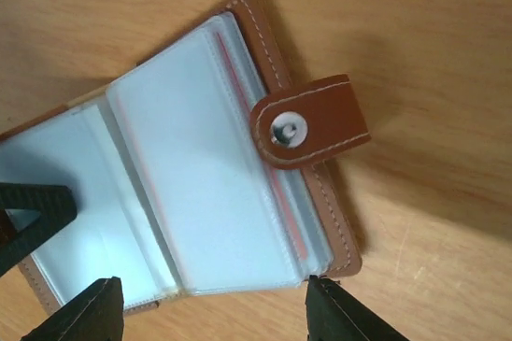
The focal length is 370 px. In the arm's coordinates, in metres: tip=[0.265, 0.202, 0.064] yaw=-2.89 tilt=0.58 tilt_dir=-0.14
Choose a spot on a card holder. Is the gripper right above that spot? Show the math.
Card holder: pixel (162, 175)
Where the gripper would land: (273, 241)
Offset right in the image: about -0.048 m
Offset up in the image: about 0.018 m
Image right, in the arm's axes = (cos(yaw), sin(yaw)) = (cos(-2.89), sin(-2.89)) = (-0.969, -0.249)
Image up, in the arm's axes = (-sin(yaw), cos(yaw)) = (0.249, -0.969)
Move = offset right * image right + offset up * image up = -0.048 * (-0.969, -0.249) + 0.018 * (0.249, -0.969) = (0.051, -0.005) m
New position = tip + move = (0.265, 0.202) + (0.051, -0.005) = (0.316, 0.197) m
Length of the move = sqrt(0.051^2 + (-0.005)^2) = 0.051 m
Lined up (within 0.02 m)? 0.051 >= 0.02, so no
